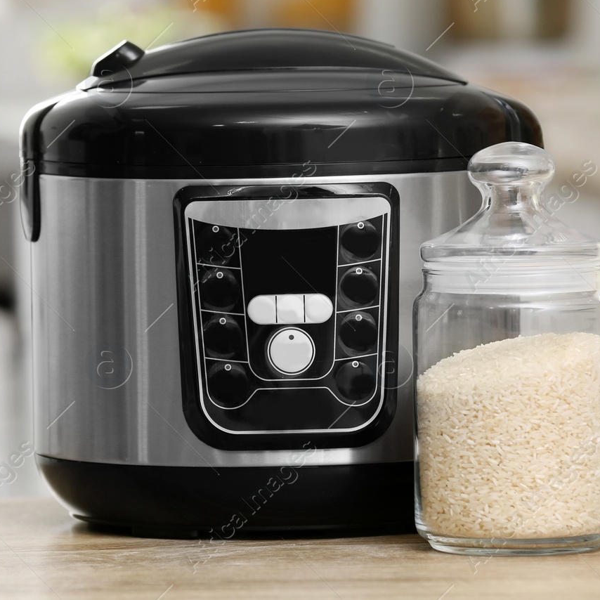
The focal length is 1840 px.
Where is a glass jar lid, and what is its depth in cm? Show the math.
Pixel: (513, 234)
Endpoints: (468, 175), (590, 290)
Apparent size = sqrt((590 - 468)^2 + (290 - 175)^2) = 168 px
Physical size ≈ 8.5 cm
Depth = focal length * physical size / apparent size = 1840 * 8.5 / 168 = 93.1 cm
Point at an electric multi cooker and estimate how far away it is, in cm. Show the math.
Pixel: (242, 277)
Endpoints: (147, 532), (331, 34)
Apparent size = sqrt((331 - 147)^2 + (532 - 34)^2) = 531 px
Physical size ≈ 28.4 cm
Depth = focal length * physical size / apparent size = 1840 * 28.4 / 531 = 98.4 cm
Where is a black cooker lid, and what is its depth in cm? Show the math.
Pixel: (270, 110)
Endpoints: (27, 114), (526, 110)
Apparent size = sqrt((526 - 27)^2 + (114 - 110)^2) = 499 px
Physical size ≈ 26.9 cm
Depth = focal length * physical size / apparent size = 1840 * 26.9 / 499 = 99.2 cm
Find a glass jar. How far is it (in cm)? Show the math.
Pixel: (515, 375)
Endpoints: (511, 142), (518, 551)
Apparent size = sqrt((518 - 511)^2 + (551 - 142)^2) = 409 px
Physical size ≈ 20.6 cm
Depth = focal length * physical size / apparent size = 1840 * 20.6 / 409 = 92.7 cm
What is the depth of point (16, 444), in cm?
225.8
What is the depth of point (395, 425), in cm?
98.4
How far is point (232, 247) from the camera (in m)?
0.969
